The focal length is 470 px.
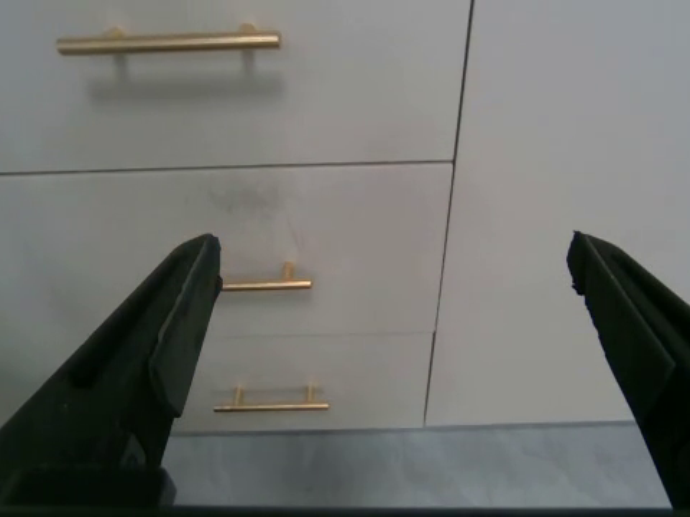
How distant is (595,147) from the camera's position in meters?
0.353

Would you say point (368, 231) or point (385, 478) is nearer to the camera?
point (368, 231)

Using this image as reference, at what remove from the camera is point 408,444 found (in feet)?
2.459

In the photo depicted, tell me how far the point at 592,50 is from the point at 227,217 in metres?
0.307

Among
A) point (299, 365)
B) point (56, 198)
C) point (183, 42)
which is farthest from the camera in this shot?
point (299, 365)

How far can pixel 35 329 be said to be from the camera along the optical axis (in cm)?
54.9

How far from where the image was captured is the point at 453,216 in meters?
0.407

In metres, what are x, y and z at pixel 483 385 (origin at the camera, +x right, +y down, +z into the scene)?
(0.181, 0.167, 0.606)

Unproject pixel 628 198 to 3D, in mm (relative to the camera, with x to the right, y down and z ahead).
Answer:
(242, -51, 389)

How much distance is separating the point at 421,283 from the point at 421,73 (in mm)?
214

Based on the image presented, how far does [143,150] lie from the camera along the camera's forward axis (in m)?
0.368

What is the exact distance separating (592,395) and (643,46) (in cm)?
49.4

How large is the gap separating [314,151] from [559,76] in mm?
184

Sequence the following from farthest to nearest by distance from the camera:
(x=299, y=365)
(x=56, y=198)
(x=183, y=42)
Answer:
(x=299, y=365) → (x=56, y=198) → (x=183, y=42)

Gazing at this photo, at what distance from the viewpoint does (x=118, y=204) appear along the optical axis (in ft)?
1.339

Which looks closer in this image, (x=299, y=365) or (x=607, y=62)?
(x=607, y=62)

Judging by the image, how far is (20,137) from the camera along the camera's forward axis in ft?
1.193

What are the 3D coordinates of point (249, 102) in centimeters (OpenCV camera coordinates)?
(-6.9, -11.2, 33.8)

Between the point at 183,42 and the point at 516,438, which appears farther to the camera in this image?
the point at 516,438

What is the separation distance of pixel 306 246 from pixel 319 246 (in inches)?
0.47

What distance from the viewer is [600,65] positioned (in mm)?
309

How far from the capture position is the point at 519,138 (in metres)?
0.351

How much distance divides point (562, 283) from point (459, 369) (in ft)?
0.583
